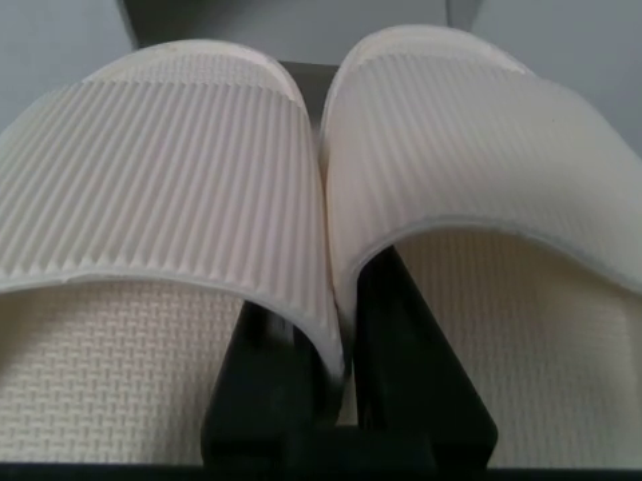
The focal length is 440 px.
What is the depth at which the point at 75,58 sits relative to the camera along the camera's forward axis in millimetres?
325

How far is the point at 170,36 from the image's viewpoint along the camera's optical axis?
434 millimetres

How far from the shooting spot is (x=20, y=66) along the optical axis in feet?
1.091

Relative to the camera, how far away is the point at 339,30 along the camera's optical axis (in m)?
0.444

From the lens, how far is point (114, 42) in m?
0.311

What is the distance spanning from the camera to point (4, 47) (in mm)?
318

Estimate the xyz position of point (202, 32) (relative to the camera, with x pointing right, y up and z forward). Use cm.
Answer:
(-12.2, 21.3, 43.6)

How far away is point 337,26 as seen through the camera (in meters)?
0.446

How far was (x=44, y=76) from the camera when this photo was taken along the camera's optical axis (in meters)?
0.341

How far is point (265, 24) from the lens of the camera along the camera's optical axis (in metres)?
0.441
